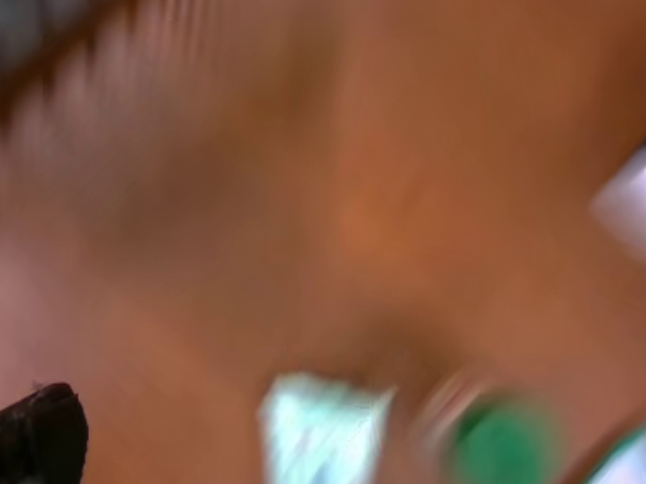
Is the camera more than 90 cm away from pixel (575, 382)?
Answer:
no
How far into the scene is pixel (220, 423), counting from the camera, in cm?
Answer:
about 40.0 cm
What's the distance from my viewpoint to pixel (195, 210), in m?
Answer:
about 0.394 m
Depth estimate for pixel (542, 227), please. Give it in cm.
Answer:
about 42.7 cm
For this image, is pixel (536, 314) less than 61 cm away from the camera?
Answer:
yes
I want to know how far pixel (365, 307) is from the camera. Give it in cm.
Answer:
about 41.1 cm
